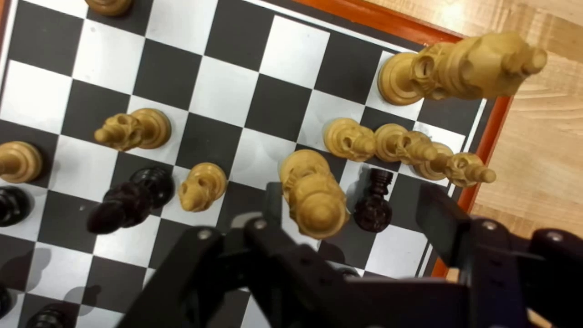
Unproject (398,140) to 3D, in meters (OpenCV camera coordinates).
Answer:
(0.065, -0.015, 0.203)

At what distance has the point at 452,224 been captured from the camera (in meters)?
0.13

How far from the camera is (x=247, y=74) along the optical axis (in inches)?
9.18

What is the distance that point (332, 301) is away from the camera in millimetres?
76

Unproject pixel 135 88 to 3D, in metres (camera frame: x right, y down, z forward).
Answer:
(-0.108, -0.053, 0.230)

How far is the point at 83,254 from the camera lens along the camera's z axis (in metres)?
0.24

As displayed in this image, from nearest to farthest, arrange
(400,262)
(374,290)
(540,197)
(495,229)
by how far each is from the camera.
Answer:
(374,290) → (495,229) → (400,262) → (540,197)

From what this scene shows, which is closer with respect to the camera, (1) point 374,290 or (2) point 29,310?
(1) point 374,290

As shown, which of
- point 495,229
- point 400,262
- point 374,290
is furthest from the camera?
point 400,262

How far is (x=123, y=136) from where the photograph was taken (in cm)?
18.1

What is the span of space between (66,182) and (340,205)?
202mm

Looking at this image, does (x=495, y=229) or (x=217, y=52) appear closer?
(x=495, y=229)

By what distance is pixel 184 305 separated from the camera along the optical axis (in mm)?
83

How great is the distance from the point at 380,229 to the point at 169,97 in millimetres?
172

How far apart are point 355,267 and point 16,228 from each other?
0.813 feet

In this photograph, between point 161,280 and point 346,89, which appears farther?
point 346,89

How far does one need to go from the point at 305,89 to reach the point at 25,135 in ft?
0.64

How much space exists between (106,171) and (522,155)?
0.32 meters

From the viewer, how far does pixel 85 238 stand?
242mm

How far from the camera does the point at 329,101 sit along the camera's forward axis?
239 mm

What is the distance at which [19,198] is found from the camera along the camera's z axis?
9.01 inches

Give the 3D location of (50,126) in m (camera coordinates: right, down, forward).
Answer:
(-0.166, -0.026, 0.231)

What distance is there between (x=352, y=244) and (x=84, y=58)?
230 mm
